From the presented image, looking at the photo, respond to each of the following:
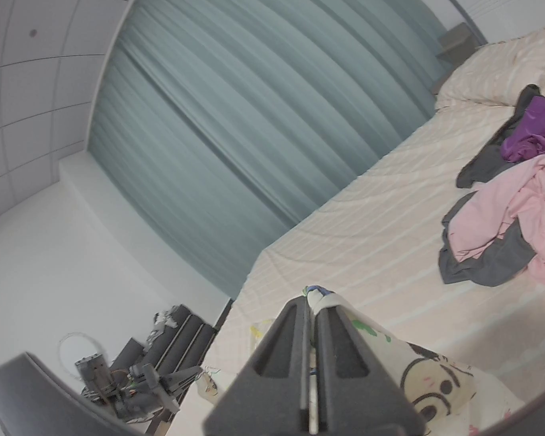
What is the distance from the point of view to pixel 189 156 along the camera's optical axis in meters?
1.729

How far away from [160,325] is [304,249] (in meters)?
2.053

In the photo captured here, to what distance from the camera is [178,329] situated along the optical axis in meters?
2.081

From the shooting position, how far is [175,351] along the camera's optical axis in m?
1.917

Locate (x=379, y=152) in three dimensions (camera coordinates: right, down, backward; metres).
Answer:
(0.710, -0.430, -1.201)

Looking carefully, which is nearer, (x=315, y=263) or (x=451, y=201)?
(x=451, y=201)

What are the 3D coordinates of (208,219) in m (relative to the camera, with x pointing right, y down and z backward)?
(-0.641, 0.023, -2.040)

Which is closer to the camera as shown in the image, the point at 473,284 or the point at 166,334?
the point at 473,284

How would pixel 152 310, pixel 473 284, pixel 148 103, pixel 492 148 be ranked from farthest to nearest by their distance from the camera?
pixel 152 310 → pixel 148 103 → pixel 492 148 → pixel 473 284

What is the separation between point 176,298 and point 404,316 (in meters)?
2.511

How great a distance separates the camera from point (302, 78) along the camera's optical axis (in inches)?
44.40

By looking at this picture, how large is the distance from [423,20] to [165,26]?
6.446ft

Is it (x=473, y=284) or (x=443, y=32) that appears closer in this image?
(x=473, y=284)

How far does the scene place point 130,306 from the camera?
7.109 feet

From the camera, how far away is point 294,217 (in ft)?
5.547

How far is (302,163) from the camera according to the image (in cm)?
143.1

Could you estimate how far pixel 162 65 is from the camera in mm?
1378

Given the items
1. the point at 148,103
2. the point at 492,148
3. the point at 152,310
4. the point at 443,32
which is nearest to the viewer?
the point at 492,148

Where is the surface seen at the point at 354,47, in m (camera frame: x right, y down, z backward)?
(0.468, -1.024, -0.919)

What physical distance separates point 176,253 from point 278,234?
151.6cm

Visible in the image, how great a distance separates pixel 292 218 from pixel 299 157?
512 mm

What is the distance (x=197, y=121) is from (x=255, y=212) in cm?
89.2

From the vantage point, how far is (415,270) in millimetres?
373
